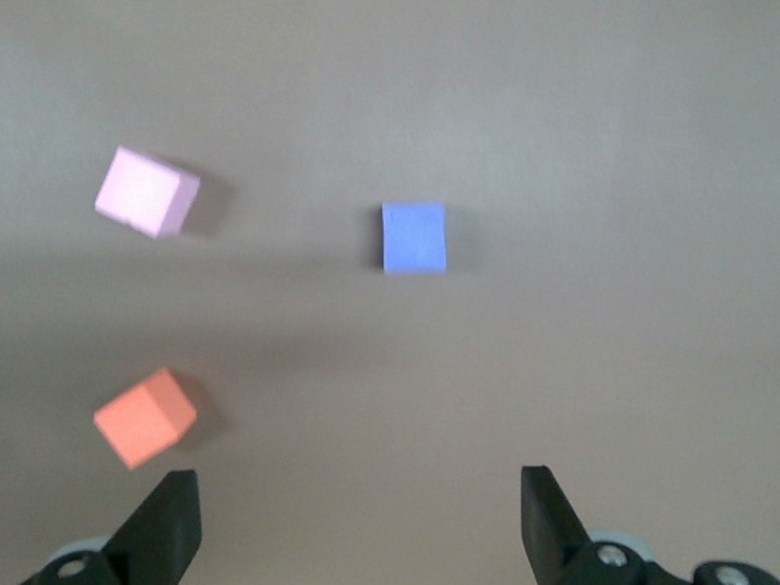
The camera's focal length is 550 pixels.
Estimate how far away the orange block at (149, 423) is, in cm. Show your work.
Actual size: about 6.7 cm
Edges: (128, 391), (166, 448)
Size in pixels = sqrt((166 - 128)^2 + (448 - 391)^2) = 69 px
Depth = focal length * actual size / size in pixels = 550 * 6.7 / 69 = 53.4 cm
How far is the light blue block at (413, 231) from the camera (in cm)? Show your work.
Actual size: about 6.6 cm
Edges: (413, 203), (415, 272)
Size in pixels = sqrt((415 - 413)^2 + (272 - 203)^2) = 69 px
Depth = focal length * actual size / size in pixels = 550 * 6.6 / 69 = 52.6 cm
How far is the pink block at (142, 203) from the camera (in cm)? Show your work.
Actual size: about 6.6 cm
Edges: (133, 227), (160, 162)
Size in pixels = sqrt((160 - 133)^2 + (227 - 162)^2) = 70 px
Depth = focal length * actual size / size in pixels = 550 * 6.6 / 70 = 51.9 cm
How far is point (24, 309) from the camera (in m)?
0.574
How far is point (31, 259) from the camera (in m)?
0.566
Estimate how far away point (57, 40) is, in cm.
53.5
